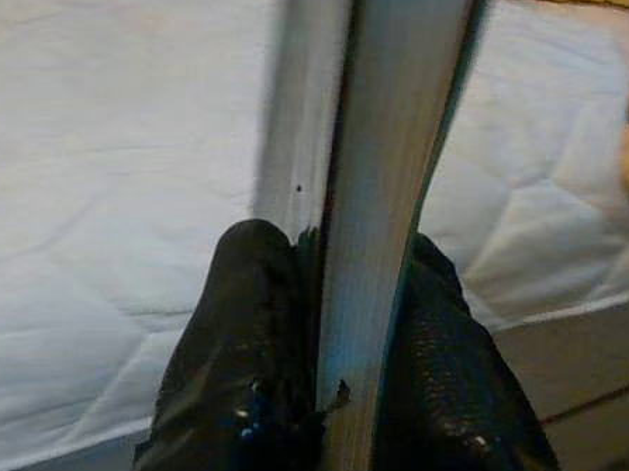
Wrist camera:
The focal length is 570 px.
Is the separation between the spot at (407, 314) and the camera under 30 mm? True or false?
False
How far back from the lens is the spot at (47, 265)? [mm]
The camera sees the spot at (47, 265) at a depth of 371 mm.
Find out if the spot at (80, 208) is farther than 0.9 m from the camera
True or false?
False
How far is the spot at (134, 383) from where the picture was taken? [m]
From where the picture was taken, the spot at (134, 383) is about 0.366 m away.
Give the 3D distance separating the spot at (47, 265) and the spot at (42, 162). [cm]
Measured point to point, the spot at (47, 265) and the spot at (42, 162) are 11.3 cm apart.
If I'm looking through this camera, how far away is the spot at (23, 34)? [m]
The estimated depth of the spot at (23, 34) from the camera is 0.617 m.
